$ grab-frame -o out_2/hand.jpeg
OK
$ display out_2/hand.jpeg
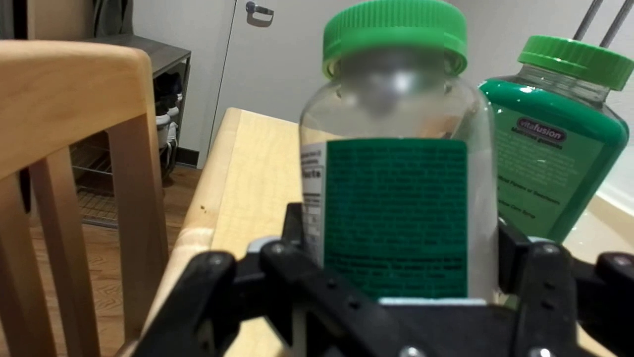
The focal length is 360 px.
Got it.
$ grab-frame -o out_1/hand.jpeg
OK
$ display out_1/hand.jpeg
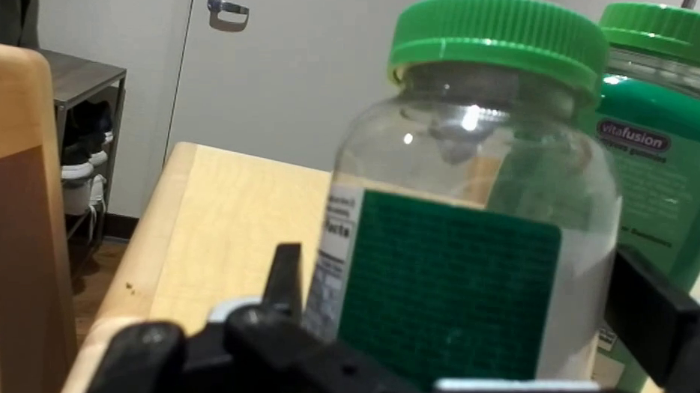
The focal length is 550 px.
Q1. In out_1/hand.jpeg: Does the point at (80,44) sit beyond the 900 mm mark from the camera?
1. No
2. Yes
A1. 2

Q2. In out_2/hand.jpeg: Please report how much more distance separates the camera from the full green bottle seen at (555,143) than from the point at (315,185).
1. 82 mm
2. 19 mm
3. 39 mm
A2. 1

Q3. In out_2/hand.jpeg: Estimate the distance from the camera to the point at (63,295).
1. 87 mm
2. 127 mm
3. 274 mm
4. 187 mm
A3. 3

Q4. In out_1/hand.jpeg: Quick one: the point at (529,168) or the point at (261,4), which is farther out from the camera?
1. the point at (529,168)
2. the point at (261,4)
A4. 2

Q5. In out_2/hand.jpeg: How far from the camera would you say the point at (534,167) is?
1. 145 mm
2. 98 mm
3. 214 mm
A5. 3

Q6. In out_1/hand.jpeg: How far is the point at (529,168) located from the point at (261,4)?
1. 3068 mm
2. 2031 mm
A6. 2

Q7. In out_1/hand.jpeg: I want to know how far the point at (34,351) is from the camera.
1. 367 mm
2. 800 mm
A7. 1

